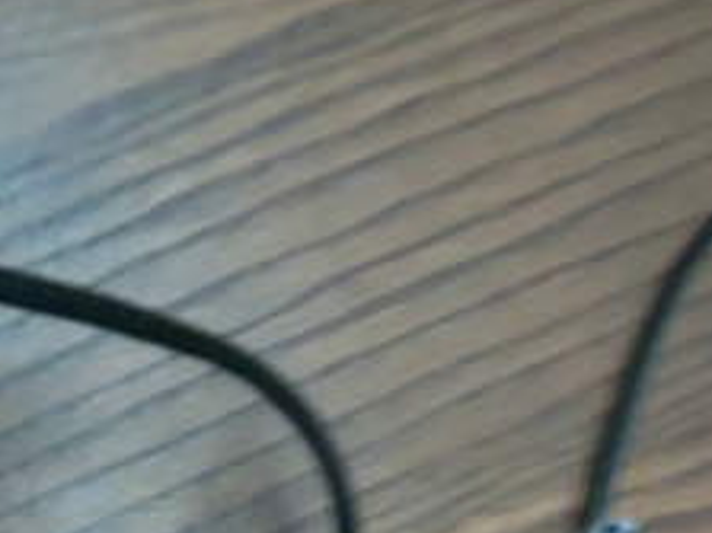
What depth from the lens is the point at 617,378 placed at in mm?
256

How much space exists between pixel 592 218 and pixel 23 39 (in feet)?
0.457

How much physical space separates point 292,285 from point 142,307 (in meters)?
0.034

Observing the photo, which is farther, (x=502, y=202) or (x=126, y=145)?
(x=502, y=202)

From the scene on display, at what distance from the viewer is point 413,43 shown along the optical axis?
25.0cm

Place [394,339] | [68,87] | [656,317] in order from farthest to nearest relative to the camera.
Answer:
1. [656,317]
2. [394,339]
3. [68,87]

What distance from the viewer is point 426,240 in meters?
0.242

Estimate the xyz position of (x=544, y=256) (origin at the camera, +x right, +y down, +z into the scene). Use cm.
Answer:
(4.2, -0.2, 25.4)

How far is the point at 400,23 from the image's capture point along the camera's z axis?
0.250 metres

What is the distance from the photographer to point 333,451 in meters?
0.223

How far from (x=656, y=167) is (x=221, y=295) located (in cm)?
11.7

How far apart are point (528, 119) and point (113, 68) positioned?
101 millimetres

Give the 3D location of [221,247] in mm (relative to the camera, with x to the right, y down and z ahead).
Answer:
(-29, -4, 221)

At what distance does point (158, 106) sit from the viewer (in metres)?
0.221

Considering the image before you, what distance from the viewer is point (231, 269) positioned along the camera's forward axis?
22.1cm

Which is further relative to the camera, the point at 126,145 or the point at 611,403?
the point at 611,403

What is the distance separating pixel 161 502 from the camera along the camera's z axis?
0.676 feet

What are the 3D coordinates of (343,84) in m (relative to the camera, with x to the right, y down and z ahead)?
(-0.004, -0.042, 0.241)

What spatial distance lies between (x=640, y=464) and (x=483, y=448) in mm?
40

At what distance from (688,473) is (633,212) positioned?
0.062 meters

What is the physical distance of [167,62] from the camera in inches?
8.80

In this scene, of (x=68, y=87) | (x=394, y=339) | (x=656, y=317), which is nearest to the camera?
(x=68, y=87)
